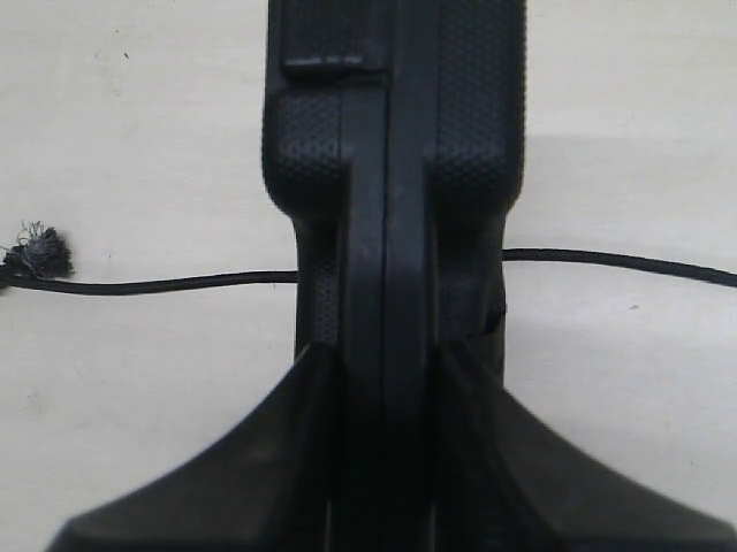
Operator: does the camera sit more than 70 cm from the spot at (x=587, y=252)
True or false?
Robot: False.
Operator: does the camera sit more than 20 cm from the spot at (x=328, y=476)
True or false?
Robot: False.
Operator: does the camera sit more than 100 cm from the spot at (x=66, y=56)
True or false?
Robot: False.
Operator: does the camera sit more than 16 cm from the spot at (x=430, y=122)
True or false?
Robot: False.
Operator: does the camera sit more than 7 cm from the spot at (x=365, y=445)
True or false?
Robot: True.
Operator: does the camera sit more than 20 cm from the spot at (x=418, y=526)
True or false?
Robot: False.
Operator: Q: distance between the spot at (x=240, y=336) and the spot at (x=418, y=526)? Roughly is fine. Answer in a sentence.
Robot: Taking depth into account, the spot at (x=240, y=336) and the spot at (x=418, y=526) are 26 cm apart.
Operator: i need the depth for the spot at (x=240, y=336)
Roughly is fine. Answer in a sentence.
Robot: The estimated depth of the spot at (x=240, y=336) from the camera is 35 cm.
